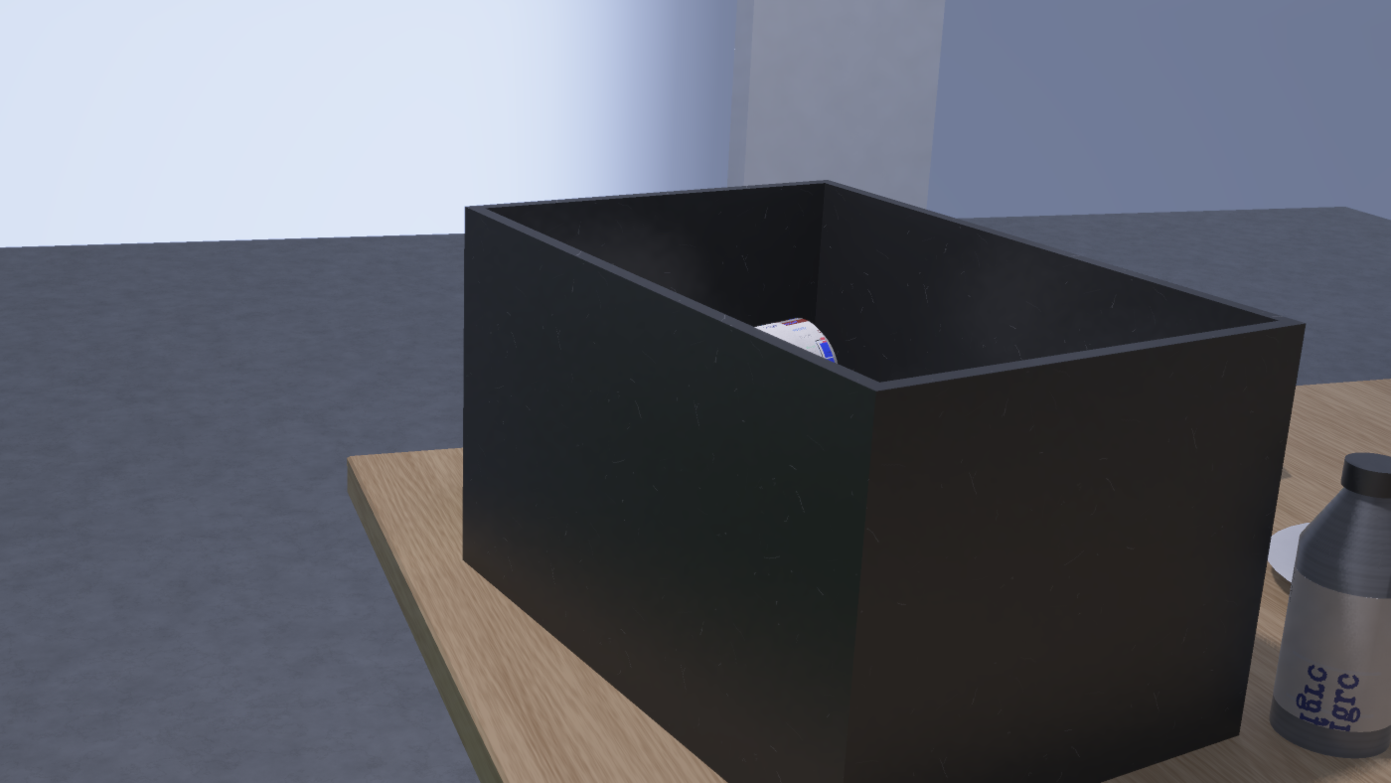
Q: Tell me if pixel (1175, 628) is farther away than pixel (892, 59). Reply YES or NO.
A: NO
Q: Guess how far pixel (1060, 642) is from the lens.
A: 772 mm
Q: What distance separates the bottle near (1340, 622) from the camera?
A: 834 mm
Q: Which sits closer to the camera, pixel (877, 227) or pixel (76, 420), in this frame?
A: Pixel (877, 227)
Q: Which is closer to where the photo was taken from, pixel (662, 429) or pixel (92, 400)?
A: Pixel (662, 429)
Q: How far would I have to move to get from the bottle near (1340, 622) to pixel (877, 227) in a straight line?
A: 371 mm
